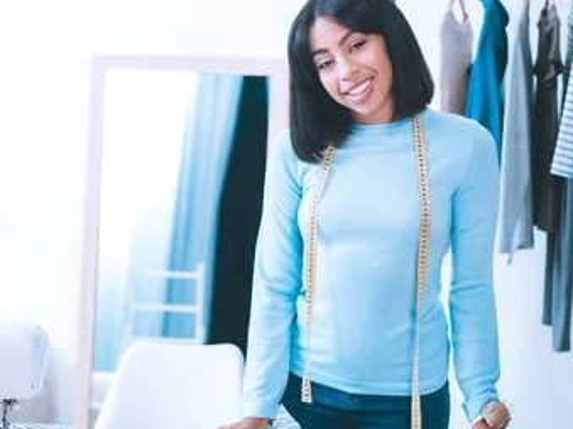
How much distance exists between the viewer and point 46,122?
12.8 feet

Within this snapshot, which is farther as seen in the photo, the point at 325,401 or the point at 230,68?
the point at 230,68

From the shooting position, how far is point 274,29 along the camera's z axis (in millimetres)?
3644

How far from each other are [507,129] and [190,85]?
3.85ft

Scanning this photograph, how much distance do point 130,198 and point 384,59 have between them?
1.90 metres

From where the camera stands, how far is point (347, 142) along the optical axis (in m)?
2.00

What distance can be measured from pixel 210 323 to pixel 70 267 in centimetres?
60

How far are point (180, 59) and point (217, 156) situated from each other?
337 mm

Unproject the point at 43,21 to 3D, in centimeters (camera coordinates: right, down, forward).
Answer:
(-84, -67, 387)

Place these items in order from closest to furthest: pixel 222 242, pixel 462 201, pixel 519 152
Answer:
pixel 462 201 → pixel 519 152 → pixel 222 242

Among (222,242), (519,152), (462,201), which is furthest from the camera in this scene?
(222,242)

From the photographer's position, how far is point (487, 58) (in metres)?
2.97

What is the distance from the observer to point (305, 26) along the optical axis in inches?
77.4

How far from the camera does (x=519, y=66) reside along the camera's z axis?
295cm

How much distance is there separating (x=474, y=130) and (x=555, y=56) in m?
1.04

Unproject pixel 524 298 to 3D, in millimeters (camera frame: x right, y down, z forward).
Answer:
(731, 256, 3374)

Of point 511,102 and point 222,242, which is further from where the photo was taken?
point 222,242

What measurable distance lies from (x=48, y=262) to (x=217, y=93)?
2.88 ft

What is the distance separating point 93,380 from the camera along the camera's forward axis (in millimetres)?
3750

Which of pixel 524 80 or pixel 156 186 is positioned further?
pixel 156 186

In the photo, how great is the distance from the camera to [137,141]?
12.2 feet

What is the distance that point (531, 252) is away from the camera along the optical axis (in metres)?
3.36

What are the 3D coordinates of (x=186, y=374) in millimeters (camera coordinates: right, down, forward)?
(-233, 373, 2586)
